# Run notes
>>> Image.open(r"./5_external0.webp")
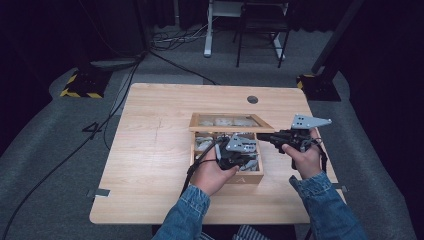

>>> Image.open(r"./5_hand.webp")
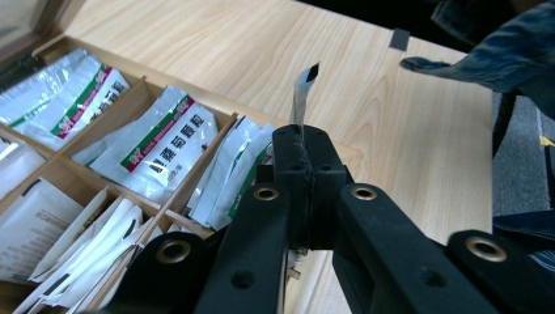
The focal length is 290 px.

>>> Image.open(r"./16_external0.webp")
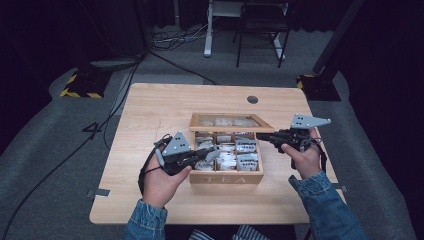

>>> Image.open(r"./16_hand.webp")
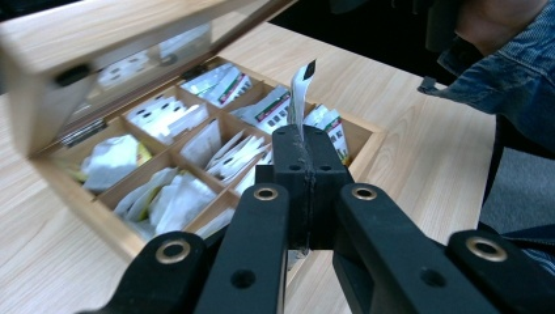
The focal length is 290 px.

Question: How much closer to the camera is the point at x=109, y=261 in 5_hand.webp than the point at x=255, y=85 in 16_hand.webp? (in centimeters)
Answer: 20.2

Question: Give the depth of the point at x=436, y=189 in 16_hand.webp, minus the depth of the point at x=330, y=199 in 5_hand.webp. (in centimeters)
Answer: 24.4

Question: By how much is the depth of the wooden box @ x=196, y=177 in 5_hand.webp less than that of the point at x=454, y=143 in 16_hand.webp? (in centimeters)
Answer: 23.4

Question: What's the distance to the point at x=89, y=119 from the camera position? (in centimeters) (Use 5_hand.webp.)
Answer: 17.2

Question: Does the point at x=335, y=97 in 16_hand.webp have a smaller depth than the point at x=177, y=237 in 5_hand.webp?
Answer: Nope

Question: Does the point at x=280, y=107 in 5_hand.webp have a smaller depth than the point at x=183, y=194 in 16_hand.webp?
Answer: Nope

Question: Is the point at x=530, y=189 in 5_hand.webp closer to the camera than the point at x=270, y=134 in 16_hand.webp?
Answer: Nope

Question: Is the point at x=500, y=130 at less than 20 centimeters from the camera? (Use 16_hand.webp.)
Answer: Nope

